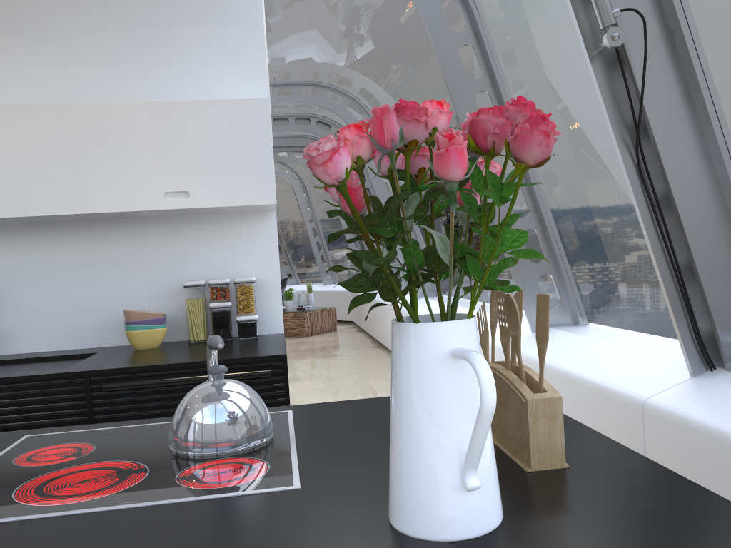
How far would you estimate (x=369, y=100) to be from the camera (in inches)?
273

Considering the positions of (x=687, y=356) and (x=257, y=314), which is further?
(x=257, y=314)

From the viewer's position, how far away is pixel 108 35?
10.7 ft

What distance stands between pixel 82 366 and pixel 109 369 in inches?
7.8

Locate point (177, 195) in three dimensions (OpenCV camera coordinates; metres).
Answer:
(-0.90, -0.38, 3.02)

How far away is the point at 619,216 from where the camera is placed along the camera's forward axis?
10.1 ft

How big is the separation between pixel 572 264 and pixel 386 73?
9.87ft

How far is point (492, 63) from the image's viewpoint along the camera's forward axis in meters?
3.79

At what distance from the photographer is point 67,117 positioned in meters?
2.93

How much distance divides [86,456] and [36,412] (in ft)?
4.57

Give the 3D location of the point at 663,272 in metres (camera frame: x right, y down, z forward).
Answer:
(1.12, 0.00, 2.37)

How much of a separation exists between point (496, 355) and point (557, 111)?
1.53 metres

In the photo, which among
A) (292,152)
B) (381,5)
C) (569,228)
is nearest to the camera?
(569,228)

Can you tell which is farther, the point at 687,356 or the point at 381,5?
the point at 381,5

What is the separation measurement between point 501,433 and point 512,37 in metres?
2.83

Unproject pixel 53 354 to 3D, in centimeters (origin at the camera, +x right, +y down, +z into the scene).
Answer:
(-152, 39, 308)

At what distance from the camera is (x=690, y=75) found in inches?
88.9

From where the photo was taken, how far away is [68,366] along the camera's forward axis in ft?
9.14

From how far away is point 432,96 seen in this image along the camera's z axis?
16.8 ft

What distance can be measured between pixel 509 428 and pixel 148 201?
232cm

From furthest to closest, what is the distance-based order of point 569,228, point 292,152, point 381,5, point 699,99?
point 292,152 → point 381,5 → point 569,228 → point 699,99

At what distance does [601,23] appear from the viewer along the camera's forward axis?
2206 millimetres

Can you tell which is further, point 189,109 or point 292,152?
point 292,152
